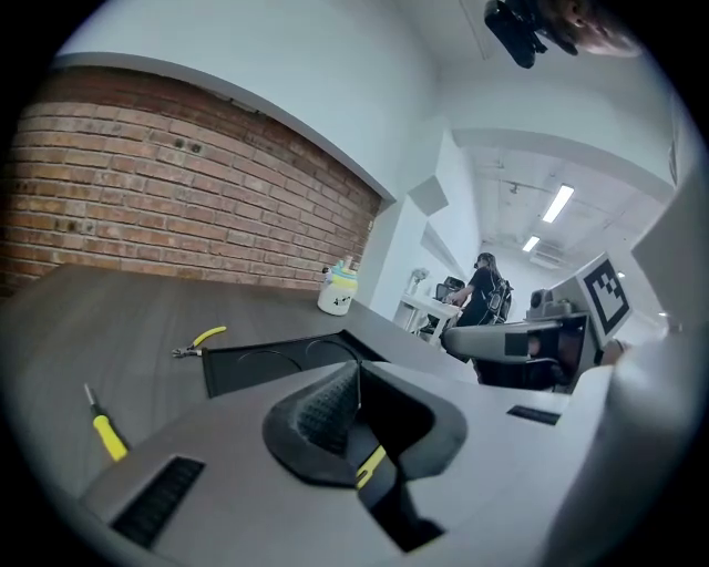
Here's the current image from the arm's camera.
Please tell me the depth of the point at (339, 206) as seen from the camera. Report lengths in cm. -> 89.9 centimetres
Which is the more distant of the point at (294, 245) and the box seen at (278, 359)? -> The point at (294, 245)
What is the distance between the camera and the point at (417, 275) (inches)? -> 69.6 inches
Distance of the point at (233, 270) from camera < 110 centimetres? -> Yes
